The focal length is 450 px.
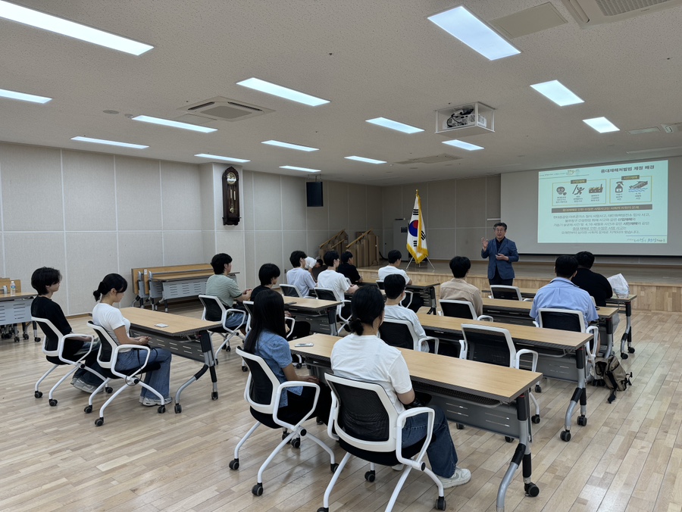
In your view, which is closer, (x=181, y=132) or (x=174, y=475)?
(x=174, y=475)

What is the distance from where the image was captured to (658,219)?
32.9 ft

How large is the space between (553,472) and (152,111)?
5555 mm

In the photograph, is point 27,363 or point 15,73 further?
point 27,363

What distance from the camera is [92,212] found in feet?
28.0

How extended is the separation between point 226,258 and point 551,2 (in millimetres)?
4018

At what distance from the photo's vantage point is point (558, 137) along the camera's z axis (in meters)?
7.63

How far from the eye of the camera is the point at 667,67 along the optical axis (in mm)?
4336

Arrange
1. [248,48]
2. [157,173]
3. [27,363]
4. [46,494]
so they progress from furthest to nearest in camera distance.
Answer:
[157,173] > [27,363] > [248,48] > [46,494]

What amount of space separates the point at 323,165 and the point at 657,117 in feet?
20.9

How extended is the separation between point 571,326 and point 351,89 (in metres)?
3.21

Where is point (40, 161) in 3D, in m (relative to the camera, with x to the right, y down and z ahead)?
(-5.21, -1.64, 7.82)

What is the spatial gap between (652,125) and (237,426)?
7.20m

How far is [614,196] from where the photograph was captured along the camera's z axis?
1045cm

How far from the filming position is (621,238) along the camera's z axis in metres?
10.5

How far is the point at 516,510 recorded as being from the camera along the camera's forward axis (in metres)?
2.35

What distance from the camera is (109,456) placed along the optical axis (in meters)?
3.06

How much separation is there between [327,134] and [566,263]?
170 inches

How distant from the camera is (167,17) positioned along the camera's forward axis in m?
3.22

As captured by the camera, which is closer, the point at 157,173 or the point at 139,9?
the point at 139,9

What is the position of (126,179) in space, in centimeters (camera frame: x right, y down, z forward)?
(-427, -152, 899)

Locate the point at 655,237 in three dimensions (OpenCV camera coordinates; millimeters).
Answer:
(7051, -417, 10125)

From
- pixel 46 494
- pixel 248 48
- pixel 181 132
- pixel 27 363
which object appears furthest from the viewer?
pixel 181 132
